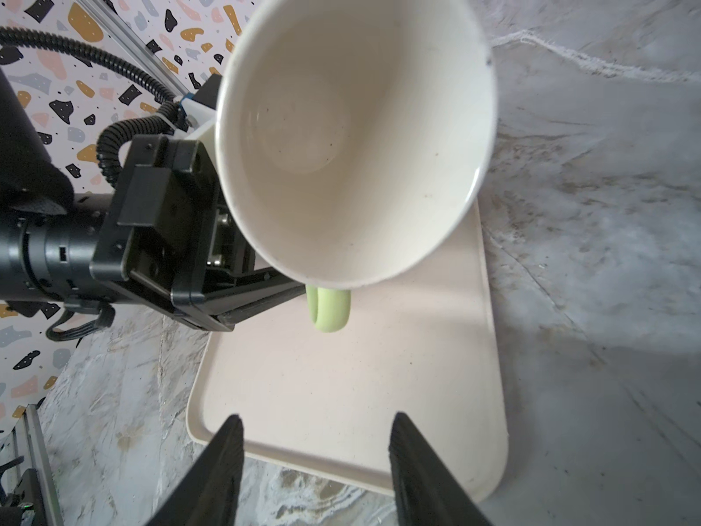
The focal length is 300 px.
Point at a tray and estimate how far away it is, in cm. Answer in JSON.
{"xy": [316, 389], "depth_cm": 22.8}
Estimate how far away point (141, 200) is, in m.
0.115
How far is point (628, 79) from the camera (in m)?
0.205
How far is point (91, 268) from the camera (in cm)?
10.7
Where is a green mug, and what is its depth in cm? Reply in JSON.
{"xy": [327, 302], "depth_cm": 11.4}
